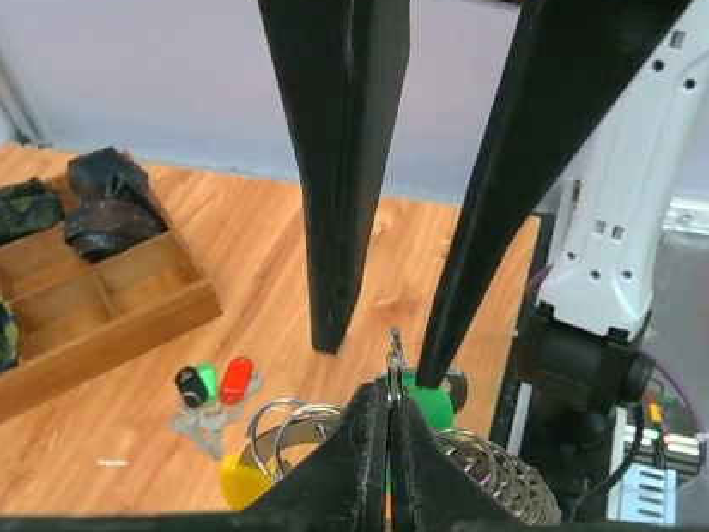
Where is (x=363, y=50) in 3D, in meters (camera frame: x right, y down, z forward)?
(0.001, -0.031, 0.098)

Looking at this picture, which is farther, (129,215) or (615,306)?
(129,215)

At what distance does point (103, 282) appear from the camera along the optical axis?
67.0cm

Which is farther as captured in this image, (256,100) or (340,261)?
(256,100)

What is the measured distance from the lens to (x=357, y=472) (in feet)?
0.305

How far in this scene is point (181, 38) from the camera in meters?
0.786

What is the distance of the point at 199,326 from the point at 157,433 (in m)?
0.119

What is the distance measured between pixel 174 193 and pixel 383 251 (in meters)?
0.273

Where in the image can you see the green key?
[428, 405]

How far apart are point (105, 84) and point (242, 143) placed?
0.608 ft

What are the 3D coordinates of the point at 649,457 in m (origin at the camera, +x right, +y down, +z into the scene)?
(0.232, 0.150, 0.503)

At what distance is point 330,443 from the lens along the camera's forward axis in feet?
0.347

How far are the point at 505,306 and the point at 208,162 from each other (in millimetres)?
469

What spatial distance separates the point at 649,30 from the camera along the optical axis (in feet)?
0.269

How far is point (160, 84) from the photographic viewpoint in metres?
0.842

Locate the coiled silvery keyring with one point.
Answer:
(510, 481)

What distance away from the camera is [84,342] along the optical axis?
593 mm

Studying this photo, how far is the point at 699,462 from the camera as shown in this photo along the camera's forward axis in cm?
49.3

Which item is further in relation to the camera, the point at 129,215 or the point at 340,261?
the point at 129,215
